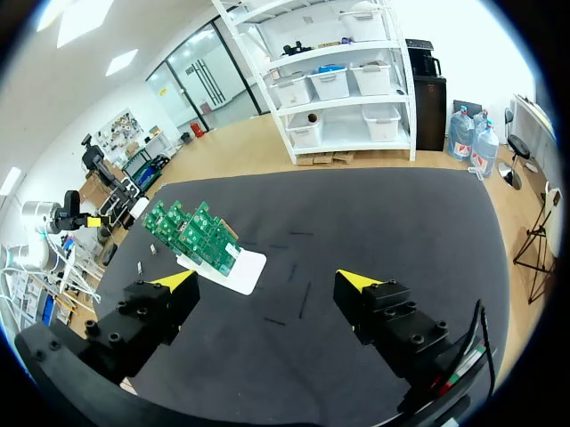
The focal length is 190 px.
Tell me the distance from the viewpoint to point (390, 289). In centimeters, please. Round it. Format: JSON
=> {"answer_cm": 7}
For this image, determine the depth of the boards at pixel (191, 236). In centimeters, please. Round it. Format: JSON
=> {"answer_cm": 23}
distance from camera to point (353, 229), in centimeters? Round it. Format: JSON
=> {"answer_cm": 30}
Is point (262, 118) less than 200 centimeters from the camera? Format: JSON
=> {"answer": false}
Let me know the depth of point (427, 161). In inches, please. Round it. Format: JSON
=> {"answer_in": 46}
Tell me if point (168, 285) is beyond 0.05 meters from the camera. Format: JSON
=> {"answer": true}
